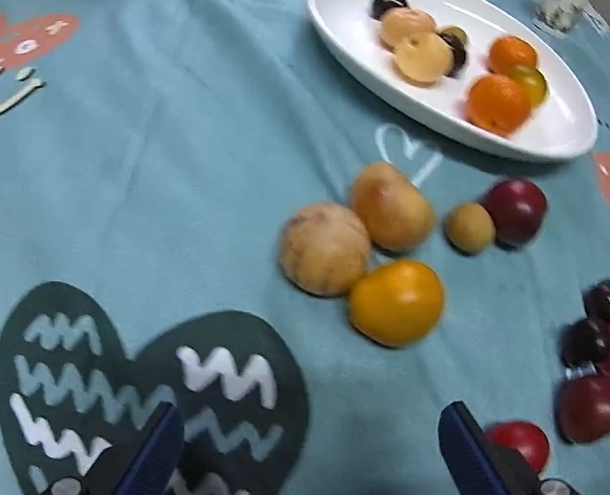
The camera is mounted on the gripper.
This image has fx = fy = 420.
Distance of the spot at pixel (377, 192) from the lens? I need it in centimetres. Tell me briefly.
Roughly 18.3 centimetres.
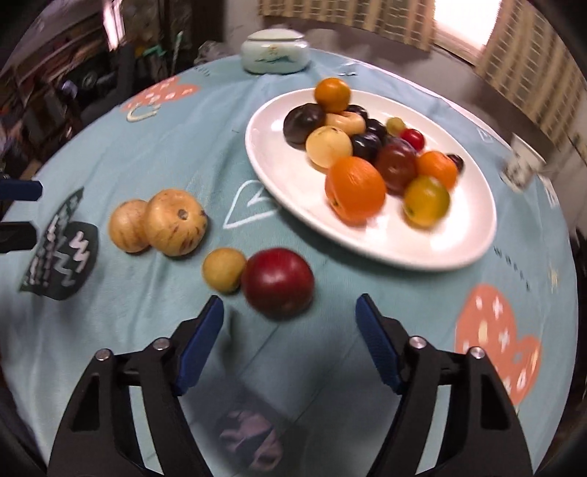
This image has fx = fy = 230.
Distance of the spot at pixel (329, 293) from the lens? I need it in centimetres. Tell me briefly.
Roughly 13.8 centimetres.
